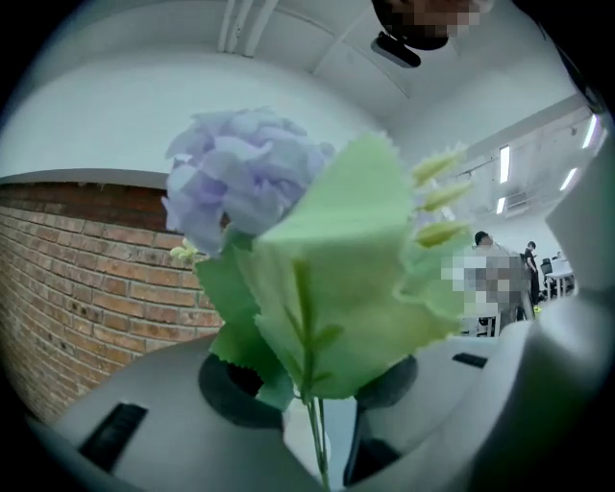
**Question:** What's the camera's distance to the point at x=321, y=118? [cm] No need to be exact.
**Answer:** 71

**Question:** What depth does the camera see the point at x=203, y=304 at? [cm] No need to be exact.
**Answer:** 38

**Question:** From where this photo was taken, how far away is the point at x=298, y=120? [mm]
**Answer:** 602

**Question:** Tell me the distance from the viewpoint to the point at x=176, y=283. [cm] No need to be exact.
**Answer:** 35

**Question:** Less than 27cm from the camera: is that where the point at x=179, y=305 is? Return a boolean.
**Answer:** False

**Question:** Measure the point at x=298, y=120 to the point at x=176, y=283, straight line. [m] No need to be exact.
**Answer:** 0.88

